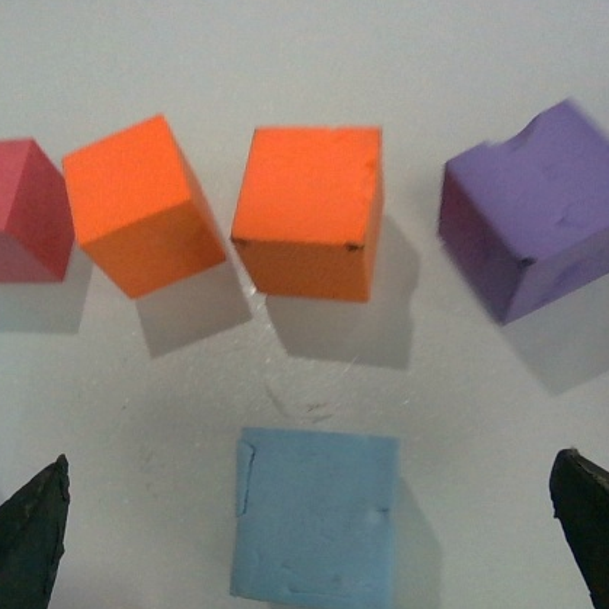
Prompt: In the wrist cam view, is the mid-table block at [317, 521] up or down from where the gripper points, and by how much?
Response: The mid-table block at [317, 521] is 8.8 centimetres down.

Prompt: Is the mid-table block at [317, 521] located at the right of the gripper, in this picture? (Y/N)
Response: Y

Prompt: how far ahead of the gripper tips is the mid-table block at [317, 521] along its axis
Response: 6.9 centimetres in the pointing direction.

